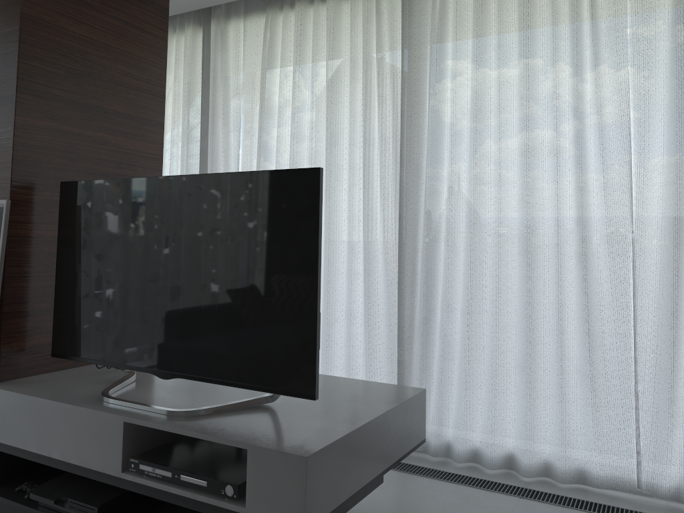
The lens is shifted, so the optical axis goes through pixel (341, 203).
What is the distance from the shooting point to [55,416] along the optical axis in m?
2.01

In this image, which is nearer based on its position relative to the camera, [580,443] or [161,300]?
[161,300]

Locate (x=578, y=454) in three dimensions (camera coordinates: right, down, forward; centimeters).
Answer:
(106, 112, 264)

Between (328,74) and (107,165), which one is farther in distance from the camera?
(328,74)

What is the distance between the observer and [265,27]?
3.61 metres

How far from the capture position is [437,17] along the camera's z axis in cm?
305

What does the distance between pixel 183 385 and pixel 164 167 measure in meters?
2.07

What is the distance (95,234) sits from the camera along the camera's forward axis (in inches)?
89.7

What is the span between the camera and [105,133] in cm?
271

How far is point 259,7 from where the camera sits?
3706 mm

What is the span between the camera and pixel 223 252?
1970mm

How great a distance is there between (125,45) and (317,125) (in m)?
1.13

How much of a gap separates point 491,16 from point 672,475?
87.8 inches

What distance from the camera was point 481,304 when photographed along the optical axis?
2.88 m

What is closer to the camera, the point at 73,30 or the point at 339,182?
the point at 73,30

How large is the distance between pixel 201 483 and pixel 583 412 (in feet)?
5.76

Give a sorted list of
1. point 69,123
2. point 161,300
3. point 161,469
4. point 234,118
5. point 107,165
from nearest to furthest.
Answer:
point 161,469, point 161,300, point 69,123, point 107,165, point 234,118

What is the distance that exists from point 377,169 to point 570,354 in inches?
52.9

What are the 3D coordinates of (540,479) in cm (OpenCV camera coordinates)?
(91, 126, 271)

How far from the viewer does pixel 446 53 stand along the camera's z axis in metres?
3.08

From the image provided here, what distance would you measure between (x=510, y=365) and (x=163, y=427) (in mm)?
1703

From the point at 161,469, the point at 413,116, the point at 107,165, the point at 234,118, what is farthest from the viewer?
the point at 234,118

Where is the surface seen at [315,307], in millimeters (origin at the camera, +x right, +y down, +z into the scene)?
(-80, 314, 1784)
